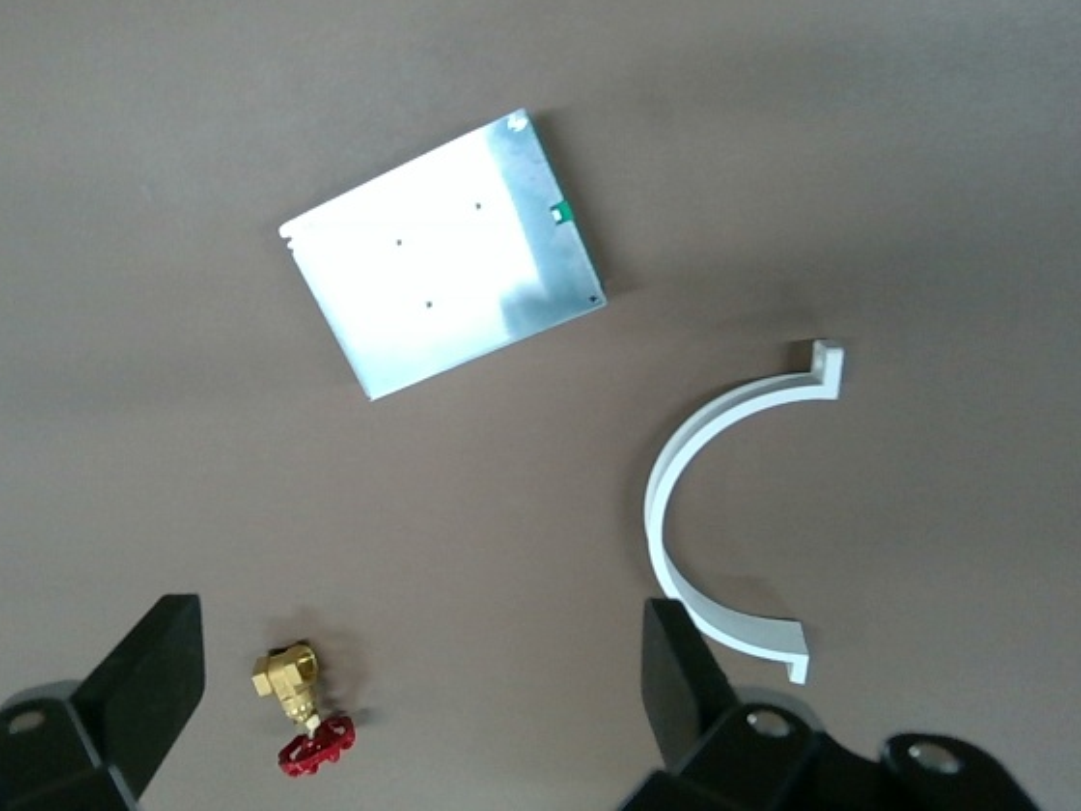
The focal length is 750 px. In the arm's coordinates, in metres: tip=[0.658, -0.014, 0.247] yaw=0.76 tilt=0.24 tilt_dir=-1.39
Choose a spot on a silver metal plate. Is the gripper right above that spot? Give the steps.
Silver metal plate: pixel (448, 259)
Going straight down, the gripper lands at: (511, 340)
Offset right in the picture: about -0.026 m
Offset up in the picture: about 0.050 m
Picture right, in the arm's axes = (cos(yaw), sin(yaw)) = (cos(0.76), sin(0.76)) = (0.725, 0.689)
Picture up, in the arm's axes = (-sin(yaw), cos(yaw)) = (-0.689, 0.725)
Move = offset right * picture right + offset up * picture up = -0.026 * (0.725, 0.689) + 0.050 * (-0.689, 0.725) = (-0.053, 0.018) m
Target = tip + move = (0.658, -0.014) + (-0.053, 0.018) = (0.605, 0.004) m
Distance to move = sqrt((-0.053)^2 + 0.018^2) = 0.056 m
Lined up (within 0.02 m)? 0.056 >= 0.02, so no
